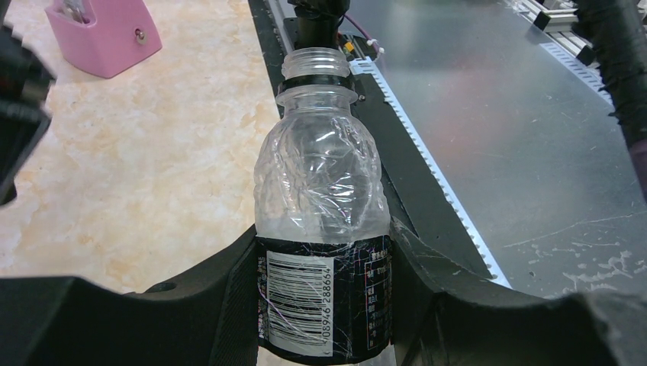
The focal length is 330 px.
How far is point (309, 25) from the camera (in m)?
0.457
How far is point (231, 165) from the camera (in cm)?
37.1
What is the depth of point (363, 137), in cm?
12.1
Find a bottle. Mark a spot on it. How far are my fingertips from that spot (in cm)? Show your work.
Where the fingertips would meet: pixel (328, 226), depth ≈ 14.9 cm
Bottle: pixel (322, 209), depth ≈ 10.6 cm
Forward = object depth - fingertip depth = 10.6 - 14.9 = -4.3 cm
Right of the fingertips ≈ -0.2 cm
Down from the fingertips ≈ -1.1 cm
Total distance = √(forward² + right² + down²) = √((-4.3)² + (-0.2)² + (-1.1)²) = 4.4 cm
